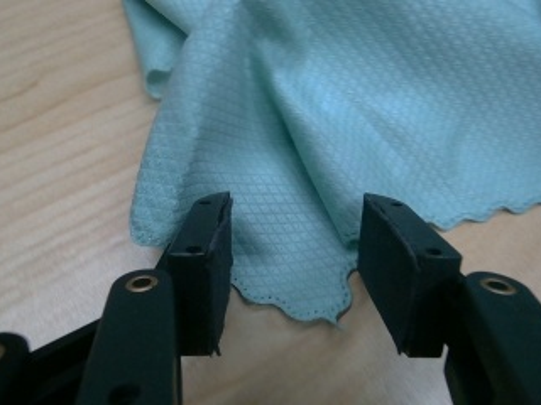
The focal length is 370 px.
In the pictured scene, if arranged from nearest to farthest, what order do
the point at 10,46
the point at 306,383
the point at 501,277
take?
the point at 501,277 < the point at 306,383 < the point at 10,46

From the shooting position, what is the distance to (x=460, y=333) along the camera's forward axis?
0.066 metres

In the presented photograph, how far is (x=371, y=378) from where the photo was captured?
9.6cm

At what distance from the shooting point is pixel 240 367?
0.095 m

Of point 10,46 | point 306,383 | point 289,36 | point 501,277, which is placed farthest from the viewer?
point 10,46

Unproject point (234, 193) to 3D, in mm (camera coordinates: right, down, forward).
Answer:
(-10, -3, 102)

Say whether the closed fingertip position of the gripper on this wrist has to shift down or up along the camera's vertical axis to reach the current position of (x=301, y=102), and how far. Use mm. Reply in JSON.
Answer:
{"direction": "up", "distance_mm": 39}

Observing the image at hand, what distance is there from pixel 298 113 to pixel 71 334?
0.082 meters

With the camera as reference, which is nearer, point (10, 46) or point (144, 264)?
point (144, 264)

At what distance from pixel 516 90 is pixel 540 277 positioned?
6.7 centimetres

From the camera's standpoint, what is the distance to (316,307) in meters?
0.104

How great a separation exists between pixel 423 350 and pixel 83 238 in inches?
3.83

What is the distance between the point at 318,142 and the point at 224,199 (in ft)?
0.112

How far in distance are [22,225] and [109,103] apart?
0.055m

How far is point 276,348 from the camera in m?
0.098

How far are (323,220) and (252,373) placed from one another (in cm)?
4.5

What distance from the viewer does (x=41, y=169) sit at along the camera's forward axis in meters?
0.122

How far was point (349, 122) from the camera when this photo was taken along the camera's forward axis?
118mm

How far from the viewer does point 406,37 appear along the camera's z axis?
12.0 centimetres

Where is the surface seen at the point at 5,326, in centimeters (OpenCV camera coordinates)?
(-7.2, 3.4, 9.7)

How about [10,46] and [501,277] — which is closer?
[501,277]

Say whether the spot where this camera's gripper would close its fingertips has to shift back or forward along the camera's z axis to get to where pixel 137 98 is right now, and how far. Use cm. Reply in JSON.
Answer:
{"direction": "forward", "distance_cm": 2.8}

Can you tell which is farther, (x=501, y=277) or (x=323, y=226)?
(x=323, y=226)

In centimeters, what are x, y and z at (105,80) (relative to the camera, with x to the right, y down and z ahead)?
(-6.7, -4.9, 14.6)

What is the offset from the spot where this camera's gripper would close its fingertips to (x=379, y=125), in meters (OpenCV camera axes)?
(0.029, -0.033, 0.006)

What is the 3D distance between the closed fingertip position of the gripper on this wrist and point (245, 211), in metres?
0.019

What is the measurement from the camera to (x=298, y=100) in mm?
115
